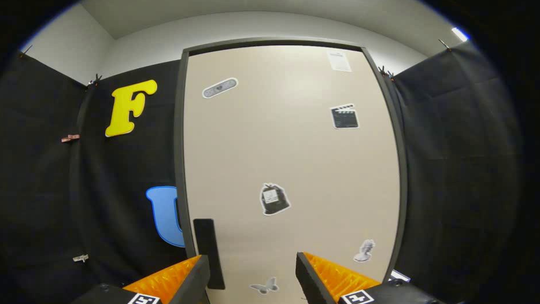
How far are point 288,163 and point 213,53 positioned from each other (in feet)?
0.963

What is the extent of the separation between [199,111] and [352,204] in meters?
0.309

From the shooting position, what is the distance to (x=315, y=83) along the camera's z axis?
0.314m

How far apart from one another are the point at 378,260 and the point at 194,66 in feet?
1.823

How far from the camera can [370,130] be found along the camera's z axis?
0.297 m

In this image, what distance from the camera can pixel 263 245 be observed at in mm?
258

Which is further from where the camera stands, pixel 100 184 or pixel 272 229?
pixel 100 184

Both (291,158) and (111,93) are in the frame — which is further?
(111,93)

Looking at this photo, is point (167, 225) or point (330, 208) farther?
point (167, 225)

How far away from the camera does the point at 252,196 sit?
273 millimetres

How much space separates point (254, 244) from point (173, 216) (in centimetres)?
52.7

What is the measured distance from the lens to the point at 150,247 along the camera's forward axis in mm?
580

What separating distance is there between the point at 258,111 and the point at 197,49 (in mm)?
223

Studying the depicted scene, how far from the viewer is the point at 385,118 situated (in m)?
0.302

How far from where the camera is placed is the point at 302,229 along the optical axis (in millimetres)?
264

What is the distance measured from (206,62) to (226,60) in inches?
1.61

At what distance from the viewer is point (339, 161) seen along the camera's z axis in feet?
0.939

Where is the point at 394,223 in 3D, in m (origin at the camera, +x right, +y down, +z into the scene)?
(0.231, 0.137, 0.265)

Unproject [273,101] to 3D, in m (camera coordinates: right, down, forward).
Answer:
(0.007, -0.096, 0.304)

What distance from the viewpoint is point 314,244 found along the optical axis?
26.0 centimetres

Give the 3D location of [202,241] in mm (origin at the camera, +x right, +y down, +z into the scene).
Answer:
(-107, 163, 256)
